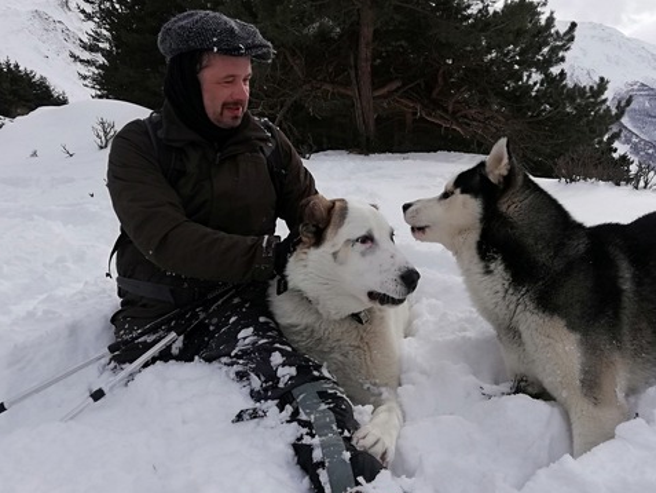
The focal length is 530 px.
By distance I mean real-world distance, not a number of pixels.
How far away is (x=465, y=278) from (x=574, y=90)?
13.3m

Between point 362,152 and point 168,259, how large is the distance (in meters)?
11.5

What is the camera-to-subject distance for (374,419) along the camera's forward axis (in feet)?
7.81

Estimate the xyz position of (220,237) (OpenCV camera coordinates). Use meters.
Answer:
(-0.55, -0.05, 2.77)

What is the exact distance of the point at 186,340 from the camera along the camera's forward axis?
2.97 metres

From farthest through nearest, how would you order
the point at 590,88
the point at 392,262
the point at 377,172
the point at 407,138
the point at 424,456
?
the point at 407,138
the point at 590,88
the point at 377,172
the point at 392,262
the point at 424,456

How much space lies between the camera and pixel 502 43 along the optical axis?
40.2 feet

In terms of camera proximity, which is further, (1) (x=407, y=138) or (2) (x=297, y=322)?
(1) (x=407, y=138)

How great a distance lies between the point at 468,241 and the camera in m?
2.99

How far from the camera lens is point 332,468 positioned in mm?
1954

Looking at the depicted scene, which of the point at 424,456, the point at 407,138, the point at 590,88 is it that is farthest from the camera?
the point at 407,138

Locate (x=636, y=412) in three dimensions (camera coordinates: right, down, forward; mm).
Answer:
(1491, 803, 2521)

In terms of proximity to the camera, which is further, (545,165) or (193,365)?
(545,165)

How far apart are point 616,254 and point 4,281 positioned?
193 inches

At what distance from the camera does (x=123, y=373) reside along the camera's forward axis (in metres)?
2.68

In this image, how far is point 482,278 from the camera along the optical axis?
2901 mm

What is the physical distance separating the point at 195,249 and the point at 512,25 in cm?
1176

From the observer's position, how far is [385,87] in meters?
14.5

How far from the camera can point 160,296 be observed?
3.04 m

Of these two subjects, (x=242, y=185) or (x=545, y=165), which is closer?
(x=242, y=185)

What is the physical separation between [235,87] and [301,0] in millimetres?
10158

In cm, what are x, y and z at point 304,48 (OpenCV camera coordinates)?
(-63, -527, 1398)

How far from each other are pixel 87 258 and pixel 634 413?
5.17 m
